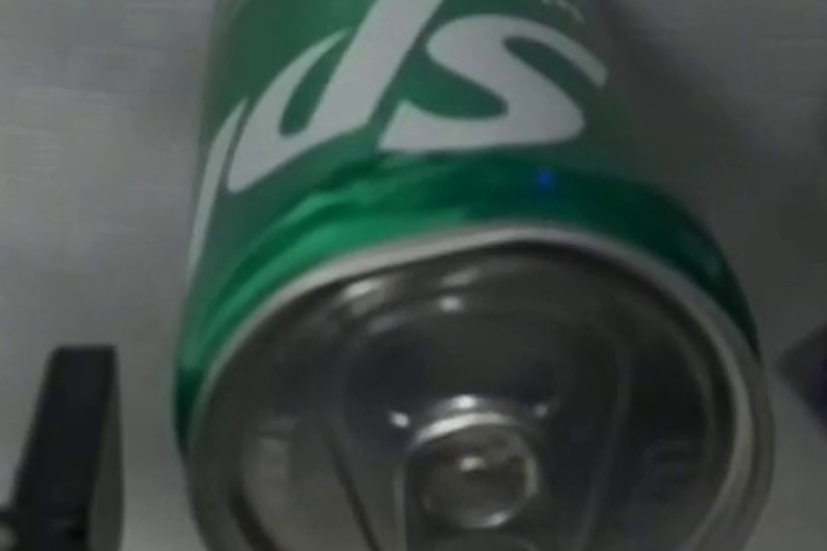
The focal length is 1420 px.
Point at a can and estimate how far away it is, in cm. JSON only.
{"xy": [476, 423], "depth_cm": 13.2}
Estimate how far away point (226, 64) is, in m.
0.18
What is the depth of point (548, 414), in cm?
13.2
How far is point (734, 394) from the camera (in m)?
0.13
